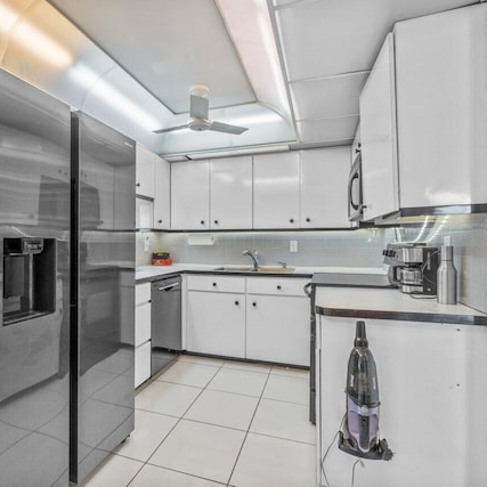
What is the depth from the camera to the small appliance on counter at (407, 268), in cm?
171.6
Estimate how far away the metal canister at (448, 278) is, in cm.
147.1
